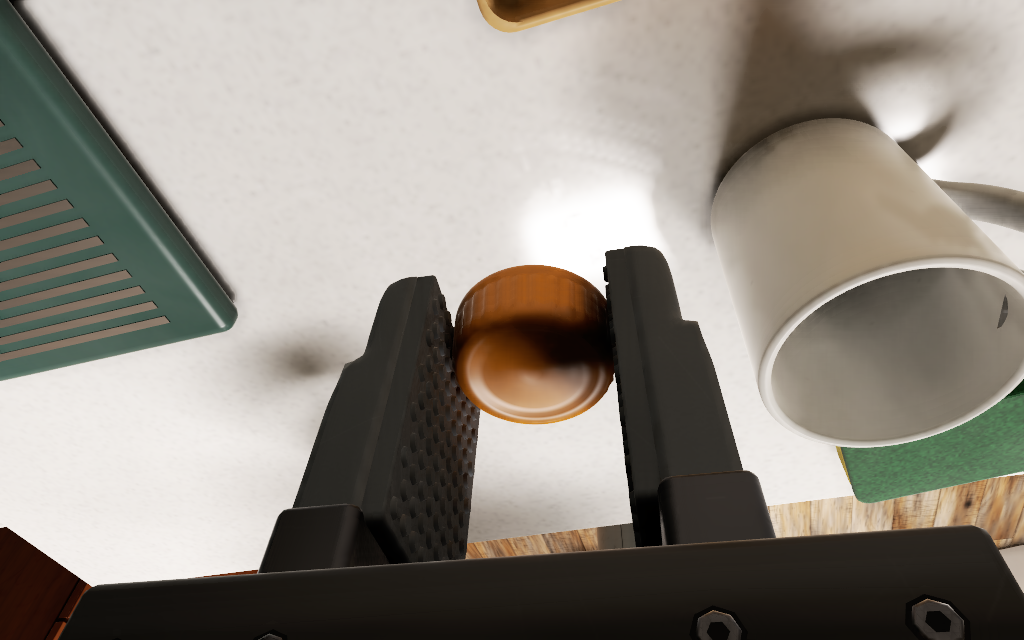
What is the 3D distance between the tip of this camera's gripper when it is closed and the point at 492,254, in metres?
0.164

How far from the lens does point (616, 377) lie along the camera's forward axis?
0.097 metres

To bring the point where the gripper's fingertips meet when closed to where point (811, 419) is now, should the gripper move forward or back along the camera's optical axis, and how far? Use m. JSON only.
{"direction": "forward", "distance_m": 0.091}

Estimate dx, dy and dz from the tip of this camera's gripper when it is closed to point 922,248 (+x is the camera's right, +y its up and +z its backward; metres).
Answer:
(0.105, 0.022, -0.042)

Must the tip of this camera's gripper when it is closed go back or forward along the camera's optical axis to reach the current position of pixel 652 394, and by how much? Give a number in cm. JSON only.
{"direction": "back", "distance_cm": 4.4}

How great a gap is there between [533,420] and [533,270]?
0.031 metres

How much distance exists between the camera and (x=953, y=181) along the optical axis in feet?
0.850

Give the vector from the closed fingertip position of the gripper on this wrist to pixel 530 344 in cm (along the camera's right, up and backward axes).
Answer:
(-0.2, -0.1, 1.5)

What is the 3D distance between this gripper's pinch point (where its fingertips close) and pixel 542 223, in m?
0.156

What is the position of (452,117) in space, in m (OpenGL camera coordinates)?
(-0.023, 0.078, -0.251)

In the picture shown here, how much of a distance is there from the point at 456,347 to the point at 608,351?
0.028 meters

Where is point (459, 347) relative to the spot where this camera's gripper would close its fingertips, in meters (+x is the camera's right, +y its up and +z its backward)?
(-0.014, -0.002, 0.014)

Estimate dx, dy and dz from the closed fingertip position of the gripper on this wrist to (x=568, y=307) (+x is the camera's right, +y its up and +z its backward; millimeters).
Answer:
(5, 5, 19)

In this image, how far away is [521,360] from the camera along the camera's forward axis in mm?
118

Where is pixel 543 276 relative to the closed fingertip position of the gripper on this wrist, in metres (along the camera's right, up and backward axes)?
(0.001, 0.011, 0.013)

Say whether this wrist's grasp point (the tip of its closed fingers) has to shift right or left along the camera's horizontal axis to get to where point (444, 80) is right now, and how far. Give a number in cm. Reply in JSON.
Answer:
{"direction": "left", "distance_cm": 3.0}

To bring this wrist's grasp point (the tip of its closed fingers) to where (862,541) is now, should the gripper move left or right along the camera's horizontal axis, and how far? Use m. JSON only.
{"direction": "right", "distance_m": 0.028}

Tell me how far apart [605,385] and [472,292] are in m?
0.030

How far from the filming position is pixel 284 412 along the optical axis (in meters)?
0.369

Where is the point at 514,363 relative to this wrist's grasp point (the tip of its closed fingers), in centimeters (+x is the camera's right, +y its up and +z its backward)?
(-0.4, -0.5, 1.2)
